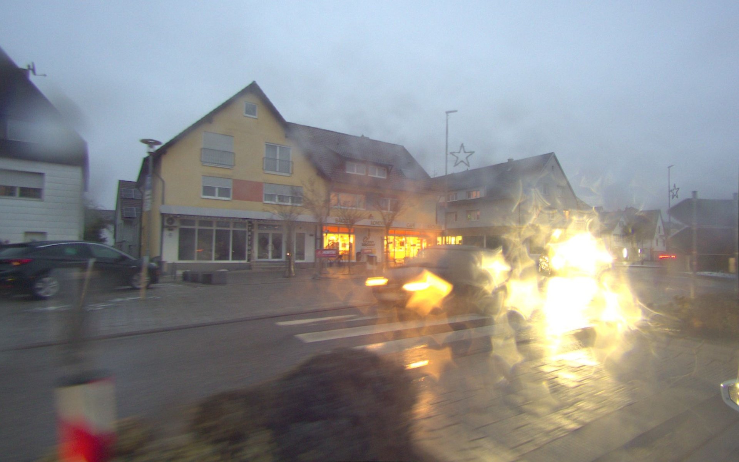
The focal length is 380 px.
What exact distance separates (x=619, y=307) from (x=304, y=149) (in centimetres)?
2407

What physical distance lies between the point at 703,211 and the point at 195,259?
24942mm

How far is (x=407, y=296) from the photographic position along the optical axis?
7664mm

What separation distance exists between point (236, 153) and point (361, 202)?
1083cm

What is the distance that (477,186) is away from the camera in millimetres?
48470

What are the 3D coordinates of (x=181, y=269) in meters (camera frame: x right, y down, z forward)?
(-10.03, 1.79, 19.88)

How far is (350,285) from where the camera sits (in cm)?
1133

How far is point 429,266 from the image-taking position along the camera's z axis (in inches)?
310

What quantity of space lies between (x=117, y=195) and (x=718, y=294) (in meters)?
60.1

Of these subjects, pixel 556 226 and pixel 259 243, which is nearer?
pixel 259 243

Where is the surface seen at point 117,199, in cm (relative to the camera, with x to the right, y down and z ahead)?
(-3456, -444, 5132)

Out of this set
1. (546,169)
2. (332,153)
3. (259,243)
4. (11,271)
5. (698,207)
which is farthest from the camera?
(546,169)

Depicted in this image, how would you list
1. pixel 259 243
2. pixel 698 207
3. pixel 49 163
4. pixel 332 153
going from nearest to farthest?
pixel 698 207 < pixel 49 163 < pixel 259 243 < pixel 332 153

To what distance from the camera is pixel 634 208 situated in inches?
2982

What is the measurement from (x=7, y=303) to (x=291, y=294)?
5710 mm

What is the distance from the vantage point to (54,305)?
25.2ft

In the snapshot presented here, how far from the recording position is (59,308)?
7.54m

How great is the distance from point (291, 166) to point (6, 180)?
16029 millimetres

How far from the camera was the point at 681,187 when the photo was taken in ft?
21.8

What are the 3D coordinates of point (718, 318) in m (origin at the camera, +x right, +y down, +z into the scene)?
(5.64, 1.32, 6.18)

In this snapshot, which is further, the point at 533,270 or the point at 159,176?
the point at 159,176

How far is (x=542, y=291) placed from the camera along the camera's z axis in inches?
435

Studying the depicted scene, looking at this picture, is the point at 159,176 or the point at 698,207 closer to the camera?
the point at 698,207
